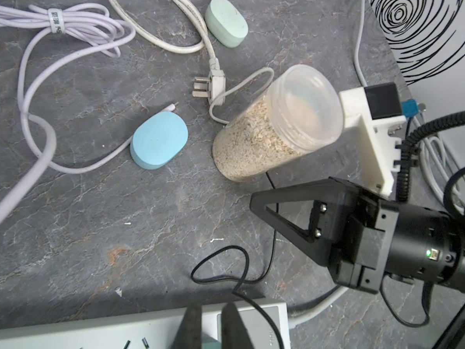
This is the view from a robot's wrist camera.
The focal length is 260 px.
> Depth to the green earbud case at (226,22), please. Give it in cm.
32.9
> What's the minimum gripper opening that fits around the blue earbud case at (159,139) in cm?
4.1
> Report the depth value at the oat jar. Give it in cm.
21.1
